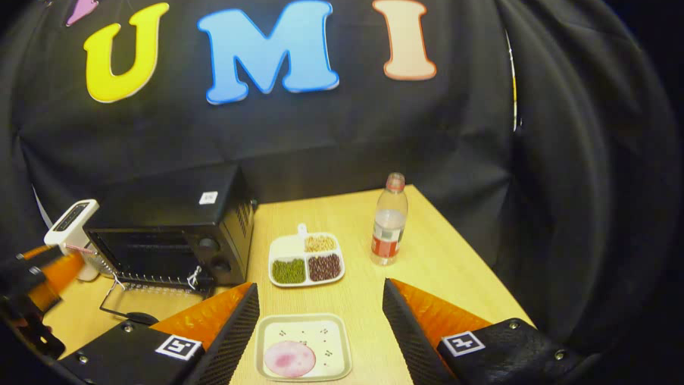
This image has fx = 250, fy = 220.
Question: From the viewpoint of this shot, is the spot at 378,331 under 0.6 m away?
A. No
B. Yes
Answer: B.

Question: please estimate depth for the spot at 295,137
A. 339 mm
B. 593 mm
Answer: B.

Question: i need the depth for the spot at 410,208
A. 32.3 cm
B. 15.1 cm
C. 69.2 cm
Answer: C.

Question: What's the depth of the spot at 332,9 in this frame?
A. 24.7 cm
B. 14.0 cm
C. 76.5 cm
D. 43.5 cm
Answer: D.

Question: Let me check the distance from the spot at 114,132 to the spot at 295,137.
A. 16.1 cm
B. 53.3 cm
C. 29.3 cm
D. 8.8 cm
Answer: B.

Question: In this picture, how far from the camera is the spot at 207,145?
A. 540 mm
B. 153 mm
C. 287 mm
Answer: A.

